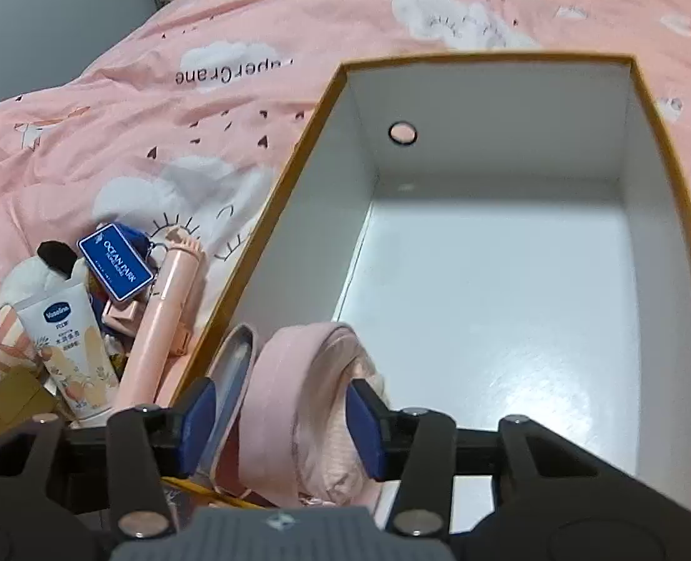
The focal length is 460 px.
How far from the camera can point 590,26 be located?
68.8 centimetres

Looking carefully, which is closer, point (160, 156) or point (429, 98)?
point (429, 98)

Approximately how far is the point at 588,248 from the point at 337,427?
0.784 ft

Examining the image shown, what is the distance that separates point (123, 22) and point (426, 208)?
200.0 centimetres

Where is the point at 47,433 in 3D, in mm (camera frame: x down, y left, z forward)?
(31, 57, 75)

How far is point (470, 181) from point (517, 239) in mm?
71

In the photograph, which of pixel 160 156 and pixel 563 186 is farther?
pixel 160 156

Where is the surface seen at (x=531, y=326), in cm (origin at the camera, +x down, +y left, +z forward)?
(2.9, -12.1, 28.7)

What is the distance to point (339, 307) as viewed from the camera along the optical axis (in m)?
0.330

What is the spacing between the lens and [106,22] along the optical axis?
1.601m

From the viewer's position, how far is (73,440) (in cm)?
7.9

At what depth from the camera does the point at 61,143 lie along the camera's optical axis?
0.505 m

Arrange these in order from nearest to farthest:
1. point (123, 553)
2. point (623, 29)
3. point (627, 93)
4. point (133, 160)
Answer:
point (123, 553), point (627, 93), point (133, 160), point (623, 29)

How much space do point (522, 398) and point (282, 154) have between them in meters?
0.309

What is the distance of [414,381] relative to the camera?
0.284 m

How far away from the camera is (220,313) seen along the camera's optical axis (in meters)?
0.212

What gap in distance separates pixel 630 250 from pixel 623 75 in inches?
4.83

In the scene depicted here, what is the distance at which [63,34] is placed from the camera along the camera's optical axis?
4.643 ft

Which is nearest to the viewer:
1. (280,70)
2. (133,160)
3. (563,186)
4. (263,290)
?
(263,290)

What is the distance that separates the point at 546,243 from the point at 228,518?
12.52 inches

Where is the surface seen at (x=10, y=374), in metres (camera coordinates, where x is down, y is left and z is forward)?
(0.070, 0.240, 0.272)

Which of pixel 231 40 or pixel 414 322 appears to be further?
pixel 231 40

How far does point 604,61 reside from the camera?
0.255 m
